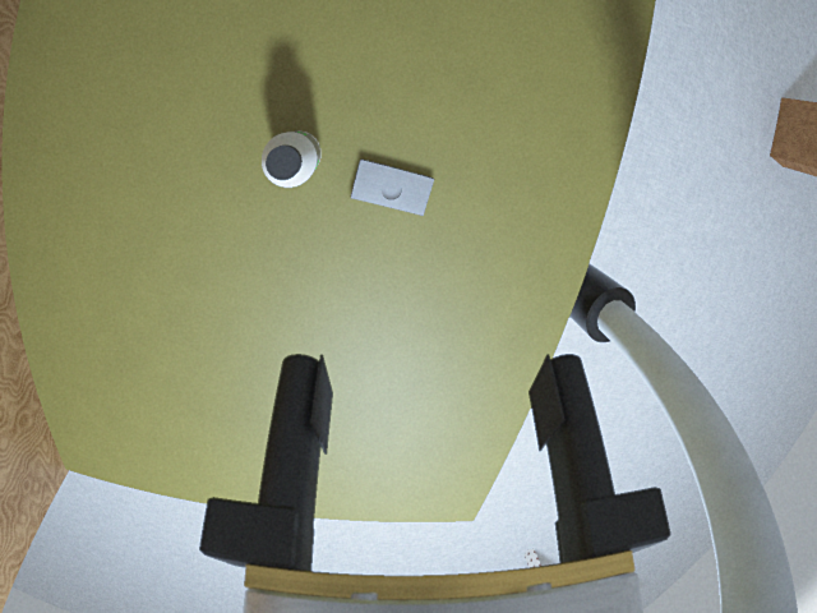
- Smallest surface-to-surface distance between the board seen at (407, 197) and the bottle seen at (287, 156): 4 centimeters
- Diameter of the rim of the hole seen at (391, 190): 2 centimeters
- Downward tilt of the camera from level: 63°
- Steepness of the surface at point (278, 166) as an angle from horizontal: 0°
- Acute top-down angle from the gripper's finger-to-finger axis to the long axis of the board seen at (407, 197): 16°
